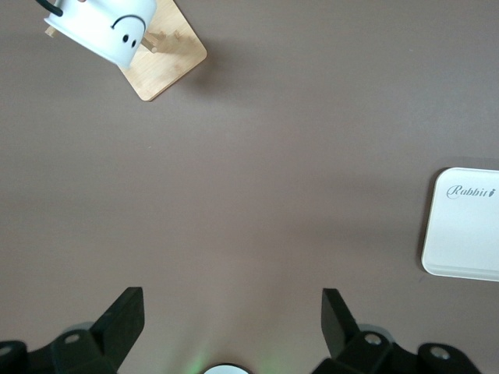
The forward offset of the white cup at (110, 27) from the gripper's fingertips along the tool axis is 7 inches.
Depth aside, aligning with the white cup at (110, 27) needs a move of 6 inches to the left and 9 inches up.
